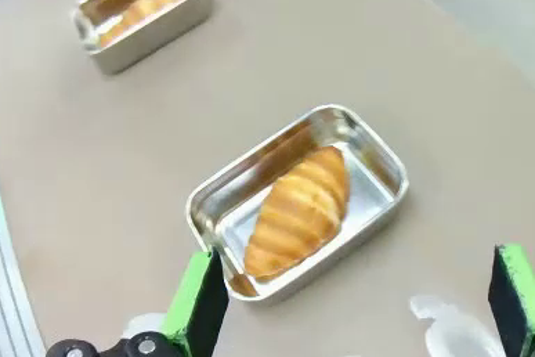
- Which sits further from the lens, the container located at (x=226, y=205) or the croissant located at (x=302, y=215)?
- The container.
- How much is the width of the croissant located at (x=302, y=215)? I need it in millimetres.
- 65 mm.
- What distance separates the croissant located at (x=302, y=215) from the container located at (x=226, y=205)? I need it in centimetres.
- 9.9 cm.
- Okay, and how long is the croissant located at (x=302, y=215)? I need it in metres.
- 0.112 m.
